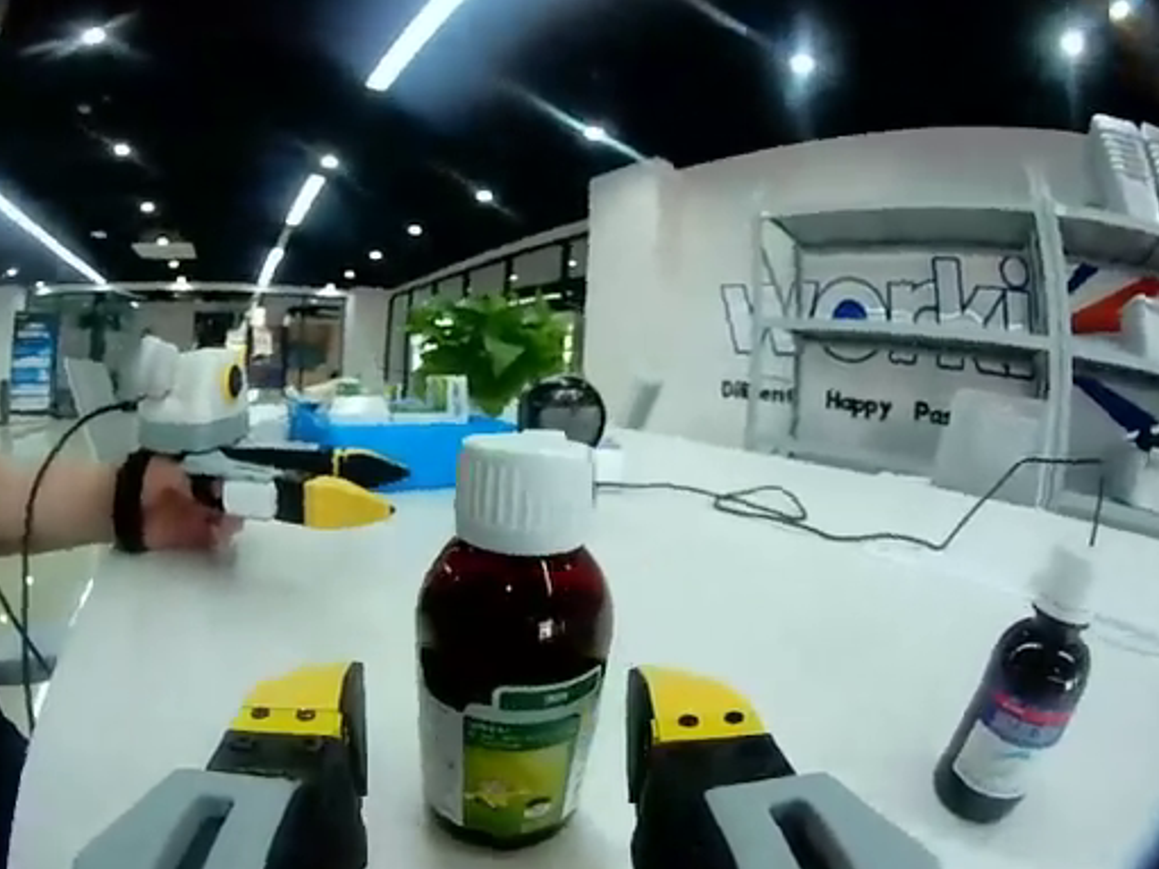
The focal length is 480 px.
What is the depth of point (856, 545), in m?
0.385
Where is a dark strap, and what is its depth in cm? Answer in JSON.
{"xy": [132, 473], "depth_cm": 24.6}
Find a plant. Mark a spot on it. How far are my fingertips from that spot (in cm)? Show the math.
Where the fingertips would meet: pixel (552, 636), depth: about 12.8 cm
Plant: pixel (495, 341), depth: about 80.2 cm
Forward = object depth - fingertip depth = 80.2 - 12.8 = 67.4 cm
Right of the fingertips: about -4.0 cm
Down from the fingertips: about -22.3 cm
Total distance = sqrt(forward^2 + right^2 + down^2) = sqrt(67.4^2 + (-4.0)^2 + (-22.3)^2) = 71.1 cm
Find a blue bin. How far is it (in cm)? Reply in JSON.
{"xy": [429, 448], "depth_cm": 53.2}
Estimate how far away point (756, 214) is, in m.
1.885
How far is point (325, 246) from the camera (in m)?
5.438
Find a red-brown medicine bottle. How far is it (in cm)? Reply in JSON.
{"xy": [515, 609], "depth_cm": 9.1}
